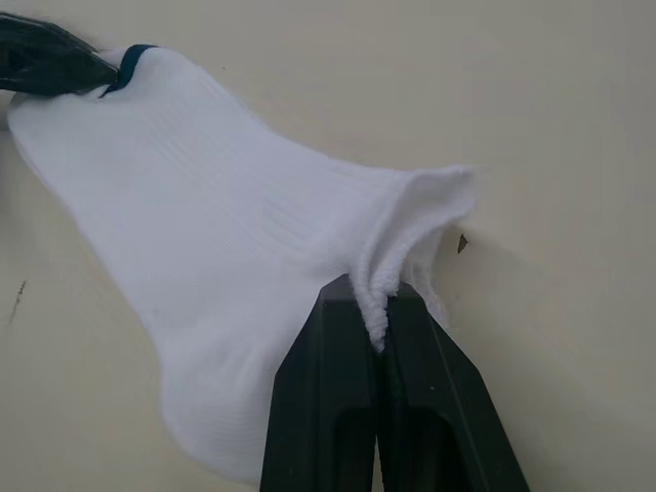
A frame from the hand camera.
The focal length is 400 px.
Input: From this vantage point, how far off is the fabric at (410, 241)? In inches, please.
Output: ~3.7 inches
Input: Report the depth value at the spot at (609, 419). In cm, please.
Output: ~10.1 centimeters
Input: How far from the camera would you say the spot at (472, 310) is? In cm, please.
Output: ~11.5 centimeters
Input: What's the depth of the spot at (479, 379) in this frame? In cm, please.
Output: ~6.4 centimeters
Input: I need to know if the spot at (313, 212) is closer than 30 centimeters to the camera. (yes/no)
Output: yes
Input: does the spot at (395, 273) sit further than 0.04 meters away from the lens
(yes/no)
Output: yes
